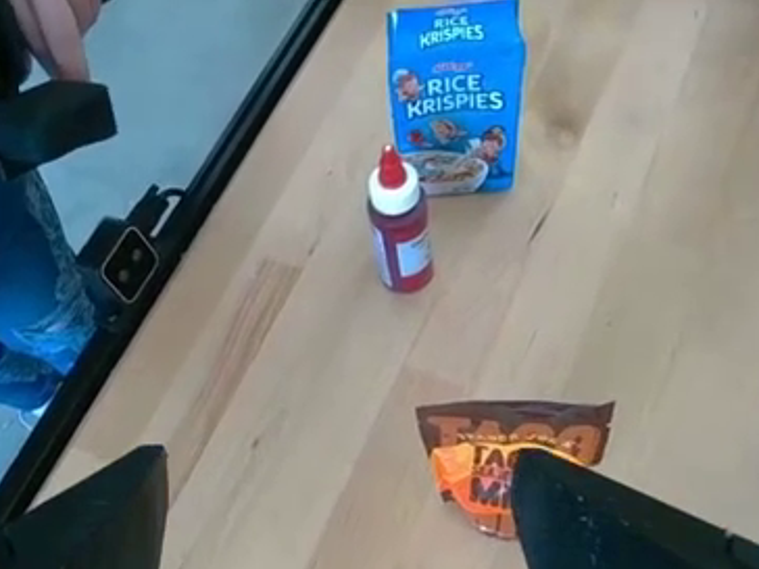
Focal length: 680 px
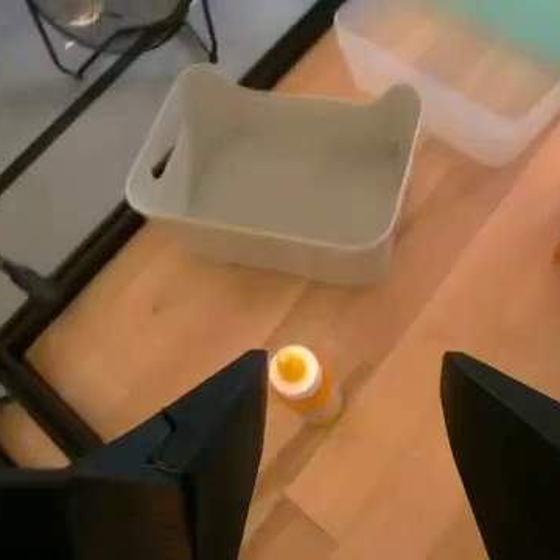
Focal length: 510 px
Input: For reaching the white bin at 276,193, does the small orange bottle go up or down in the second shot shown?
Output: up
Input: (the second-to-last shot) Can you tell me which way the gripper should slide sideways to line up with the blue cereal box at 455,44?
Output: right
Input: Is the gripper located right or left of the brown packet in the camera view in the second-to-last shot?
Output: left
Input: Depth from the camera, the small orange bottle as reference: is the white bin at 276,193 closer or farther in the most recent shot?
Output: farther
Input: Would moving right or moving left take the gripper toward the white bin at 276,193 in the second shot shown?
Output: left
